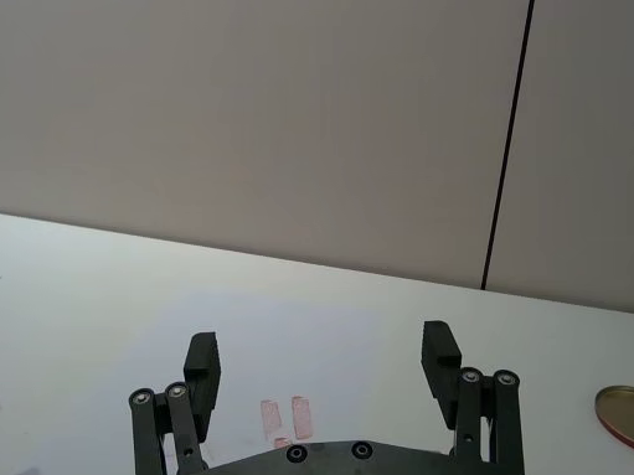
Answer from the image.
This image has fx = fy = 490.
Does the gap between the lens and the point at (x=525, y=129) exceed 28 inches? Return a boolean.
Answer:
false
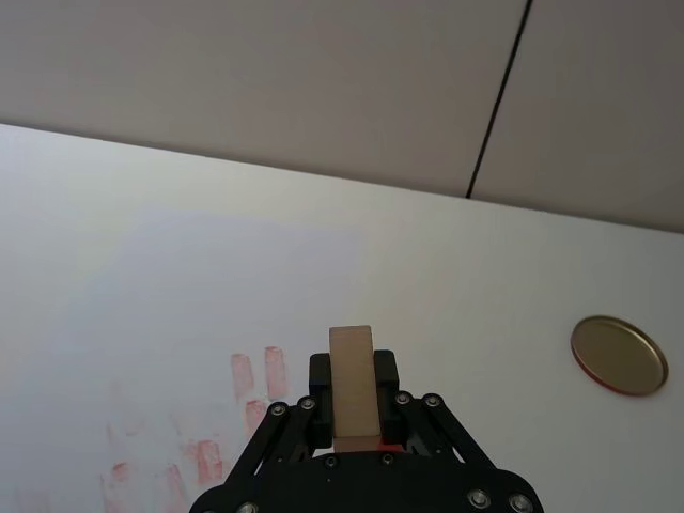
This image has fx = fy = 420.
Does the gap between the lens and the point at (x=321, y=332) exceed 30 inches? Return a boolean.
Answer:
false
